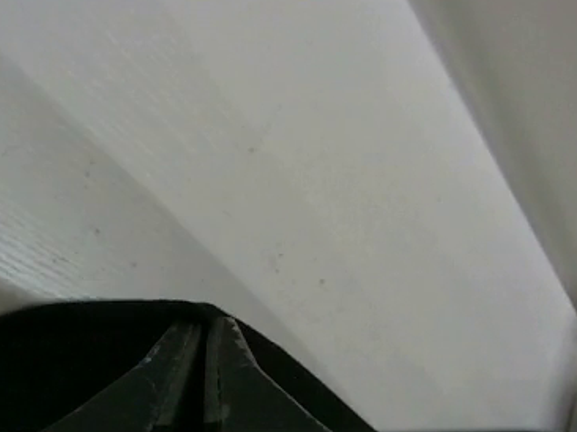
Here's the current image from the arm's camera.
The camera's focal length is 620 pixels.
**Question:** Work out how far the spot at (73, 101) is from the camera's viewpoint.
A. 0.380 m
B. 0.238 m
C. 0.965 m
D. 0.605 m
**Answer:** B

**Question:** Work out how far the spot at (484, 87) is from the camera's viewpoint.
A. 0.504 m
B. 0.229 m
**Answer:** A

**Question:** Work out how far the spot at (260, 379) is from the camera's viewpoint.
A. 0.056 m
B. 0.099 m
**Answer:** B

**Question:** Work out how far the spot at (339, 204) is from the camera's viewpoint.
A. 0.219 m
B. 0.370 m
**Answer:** B

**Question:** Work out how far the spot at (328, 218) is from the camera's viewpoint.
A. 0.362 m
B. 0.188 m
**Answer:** A

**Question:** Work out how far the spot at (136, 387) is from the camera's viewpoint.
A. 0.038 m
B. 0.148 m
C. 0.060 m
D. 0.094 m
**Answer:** D

